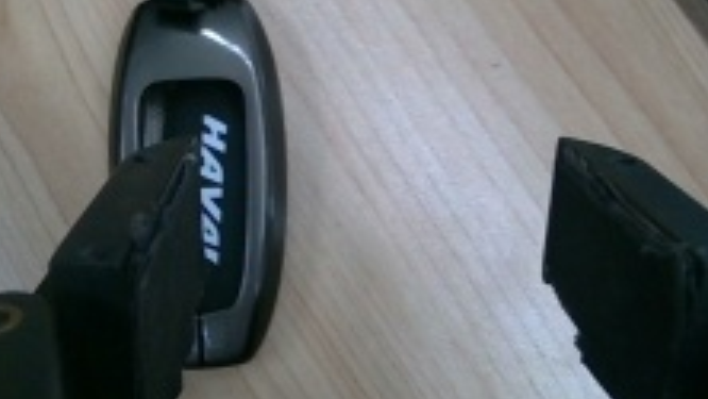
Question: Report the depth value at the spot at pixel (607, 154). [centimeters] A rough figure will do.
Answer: 9 centimeters

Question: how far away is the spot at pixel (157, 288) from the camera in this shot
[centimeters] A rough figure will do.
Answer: 8 centimeters

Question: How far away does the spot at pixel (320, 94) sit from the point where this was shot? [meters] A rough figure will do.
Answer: 0.18 meters

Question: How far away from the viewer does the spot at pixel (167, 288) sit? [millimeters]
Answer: 80 millimeters

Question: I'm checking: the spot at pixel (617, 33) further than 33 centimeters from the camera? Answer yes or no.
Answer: no

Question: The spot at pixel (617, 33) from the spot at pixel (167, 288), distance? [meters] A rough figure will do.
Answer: 0.15 meters

